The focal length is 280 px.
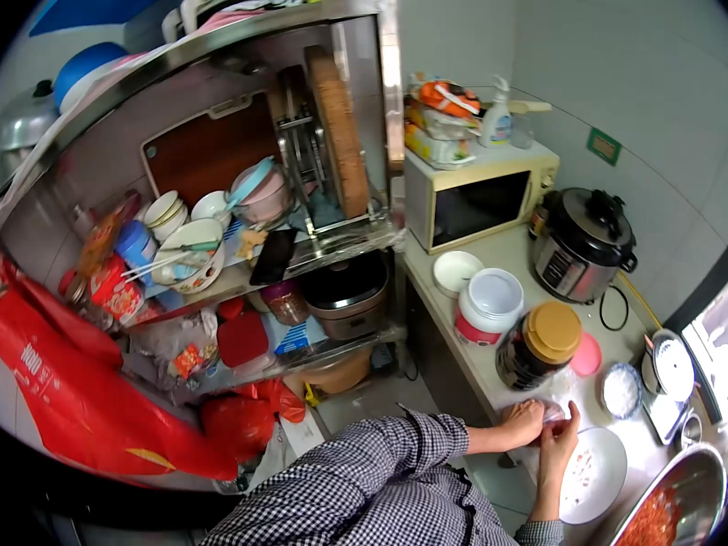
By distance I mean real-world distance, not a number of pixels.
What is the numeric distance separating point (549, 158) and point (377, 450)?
81.1cm

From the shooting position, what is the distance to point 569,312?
42.1cm

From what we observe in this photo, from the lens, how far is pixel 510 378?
49.8 centimetres

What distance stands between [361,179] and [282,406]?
35.65 inches

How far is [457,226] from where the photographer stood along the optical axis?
3.169 feet

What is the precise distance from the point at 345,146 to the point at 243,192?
0.935 ft

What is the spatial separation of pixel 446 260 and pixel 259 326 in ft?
2.060

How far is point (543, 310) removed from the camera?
0.429 meters

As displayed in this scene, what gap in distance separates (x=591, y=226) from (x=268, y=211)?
77.4 cm

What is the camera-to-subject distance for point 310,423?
3.528 ft

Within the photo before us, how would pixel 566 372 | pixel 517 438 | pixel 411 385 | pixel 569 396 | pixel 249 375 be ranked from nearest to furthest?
pixel 517 438
pixel 569 396
pixel 566 372
pixel 249 375
pixel 411 385

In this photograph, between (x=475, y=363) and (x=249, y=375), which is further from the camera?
(x=249, y=375)

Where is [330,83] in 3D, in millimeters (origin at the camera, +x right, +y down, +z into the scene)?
(-54, -283, 349)

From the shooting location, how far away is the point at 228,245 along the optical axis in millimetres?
618

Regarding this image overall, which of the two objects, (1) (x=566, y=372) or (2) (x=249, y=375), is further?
(2) (x=249, y=375)

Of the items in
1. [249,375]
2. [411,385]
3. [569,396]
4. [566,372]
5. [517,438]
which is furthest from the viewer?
[411,385]

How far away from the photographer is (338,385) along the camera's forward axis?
3.857 feet

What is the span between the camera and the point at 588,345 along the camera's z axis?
0.531 m

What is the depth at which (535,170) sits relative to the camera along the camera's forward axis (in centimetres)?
62.5

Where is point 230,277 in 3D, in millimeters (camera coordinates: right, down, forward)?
(-308, 12, 592)

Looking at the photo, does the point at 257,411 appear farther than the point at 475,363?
Yes

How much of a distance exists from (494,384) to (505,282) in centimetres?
23.3

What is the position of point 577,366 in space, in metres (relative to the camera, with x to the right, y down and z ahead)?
(0.511, 0.234, 0.506)
